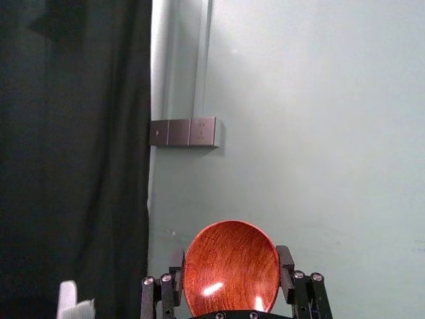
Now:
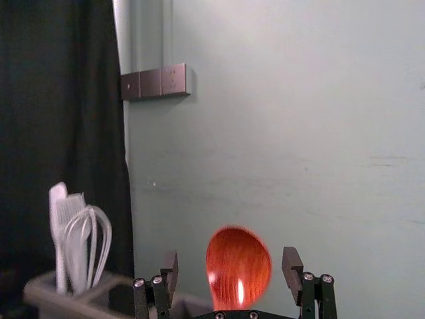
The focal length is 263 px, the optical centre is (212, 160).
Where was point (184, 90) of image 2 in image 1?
[212, 143]
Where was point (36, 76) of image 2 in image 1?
[71, 122]
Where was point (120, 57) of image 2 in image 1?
[152, 104]
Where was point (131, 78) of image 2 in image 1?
[161, 125]
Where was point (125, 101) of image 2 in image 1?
[152, 147]
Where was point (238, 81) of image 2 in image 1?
[268, 139]
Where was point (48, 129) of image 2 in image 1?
[76, 173]
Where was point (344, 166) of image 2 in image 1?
[383, 246]
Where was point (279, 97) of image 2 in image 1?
[312, 161]
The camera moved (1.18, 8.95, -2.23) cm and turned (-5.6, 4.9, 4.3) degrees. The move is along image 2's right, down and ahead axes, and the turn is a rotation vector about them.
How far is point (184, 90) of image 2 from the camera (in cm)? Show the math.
Same point in image 1: (212, 143)
Lens distortion: small
With the camera's turn undone = (212, 143) rotated by (5.6, -4.9, -4.3) degrees = (187, 118)
Shift in y = 118 − 90 = 28 px
Pixels from centre = 118 − 160 = -42 px
Depth = (focal length × move down − pixels from centre × move ahead) ÷ shift = (263 × 8.95 − (-42) × (-2.23)) ÷ 28 = (2353.85 − 93.66) ÷ 28 = 2260.19 ÷ 28 = 80.7 cm
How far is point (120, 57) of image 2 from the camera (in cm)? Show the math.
Same point in image 1: (152, 104)
Lens distortion: small
With the camera's turn undone = (152, 104) rotated by (5.6, -4.9, -4.3) degrees = (121, 81)
Shift in y = 81 − 57 = 24 px
Pixels from centre = 81 − 160 = -79 px
Depth = (focal length × move down − pixels from centre × move ahead) ÷ shift = (263 × 8.95 − (-79) × (-2.23)) ÷ 24 = (2353.85 − 176.17) ÷ 24 = 2177.68 ÷ 24 = 90.7 cm
